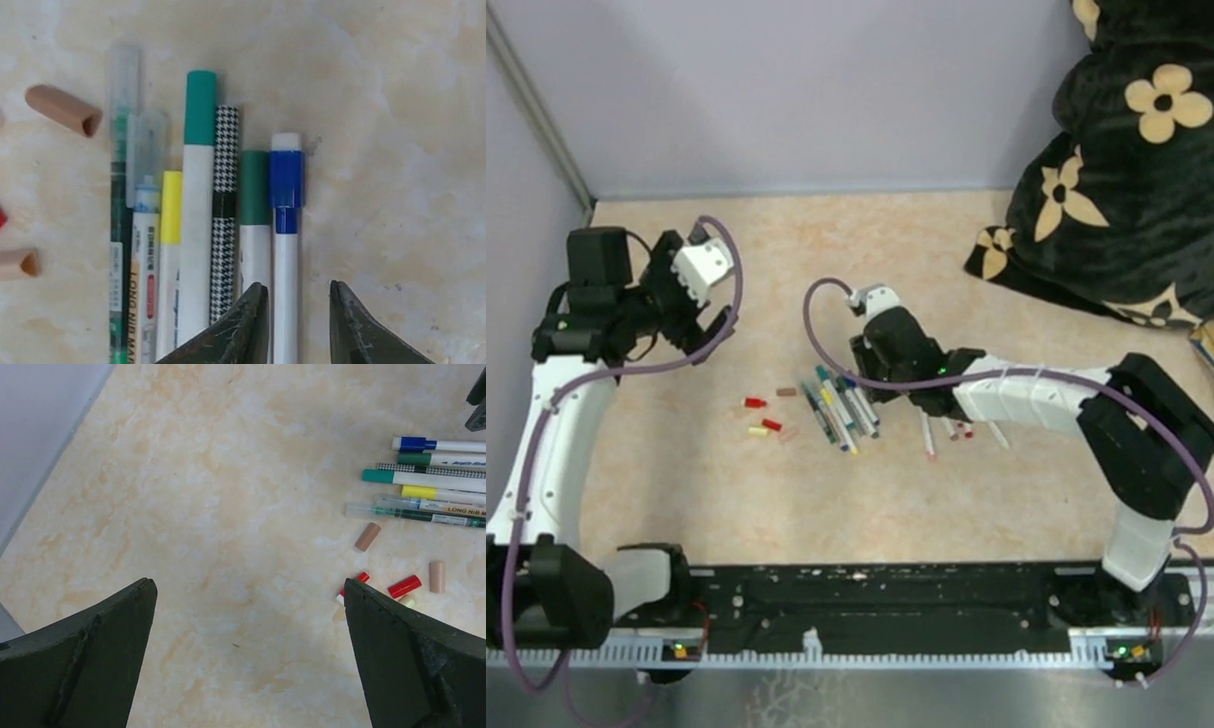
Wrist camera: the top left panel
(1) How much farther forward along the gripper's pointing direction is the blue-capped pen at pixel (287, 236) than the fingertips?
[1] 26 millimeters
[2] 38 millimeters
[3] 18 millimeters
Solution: [2] 38 millimeters
